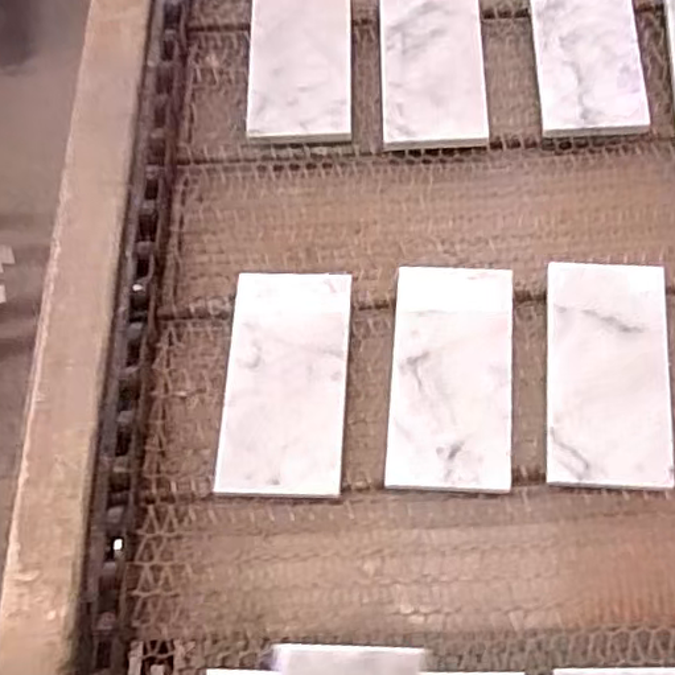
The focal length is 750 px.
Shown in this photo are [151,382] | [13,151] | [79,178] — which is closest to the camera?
[151,382]

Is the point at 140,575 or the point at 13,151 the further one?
the point at 13,151

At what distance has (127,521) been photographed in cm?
48.4

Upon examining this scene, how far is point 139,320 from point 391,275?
0.18 m

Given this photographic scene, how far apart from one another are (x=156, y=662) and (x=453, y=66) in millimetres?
474

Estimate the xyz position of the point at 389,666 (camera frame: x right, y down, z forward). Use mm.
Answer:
(26, 167, 360)

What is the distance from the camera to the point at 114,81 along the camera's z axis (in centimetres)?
64.3

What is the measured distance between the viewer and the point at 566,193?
568mm

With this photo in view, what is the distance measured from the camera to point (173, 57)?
2.123 ft

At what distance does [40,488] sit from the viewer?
0.50 metres

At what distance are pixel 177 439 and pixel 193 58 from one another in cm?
31.7

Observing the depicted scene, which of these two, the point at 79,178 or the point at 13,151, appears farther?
the point at 13,151

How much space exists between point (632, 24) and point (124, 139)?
406mm

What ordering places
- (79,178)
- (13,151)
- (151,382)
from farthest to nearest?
(13,151) > (79,178) > (151,382)

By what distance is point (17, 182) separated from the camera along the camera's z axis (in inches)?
66.50

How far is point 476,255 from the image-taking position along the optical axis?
1.801 ft

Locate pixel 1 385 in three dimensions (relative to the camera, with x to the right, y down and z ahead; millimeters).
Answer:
(-619, 100, 1476)

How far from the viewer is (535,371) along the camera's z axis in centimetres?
50.5

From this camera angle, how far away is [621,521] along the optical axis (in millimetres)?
463

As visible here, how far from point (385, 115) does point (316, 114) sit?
0.170 ft

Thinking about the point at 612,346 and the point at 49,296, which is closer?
the point at 612,346

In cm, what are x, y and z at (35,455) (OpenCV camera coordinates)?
(-19.6, 8.0, 50.8)

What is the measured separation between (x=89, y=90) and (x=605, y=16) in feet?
1.35
